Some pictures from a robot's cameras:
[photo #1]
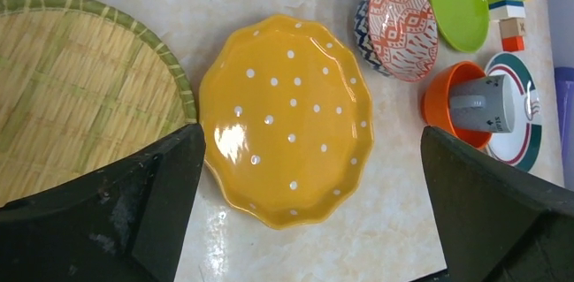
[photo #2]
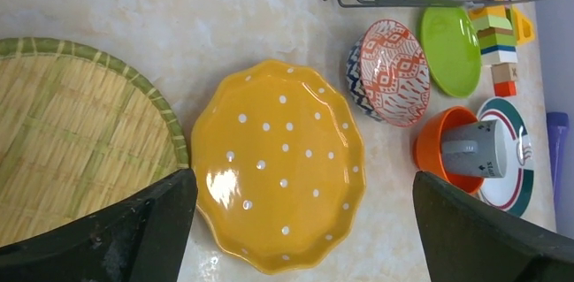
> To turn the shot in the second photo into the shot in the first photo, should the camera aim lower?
yes
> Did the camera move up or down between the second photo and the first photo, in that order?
down
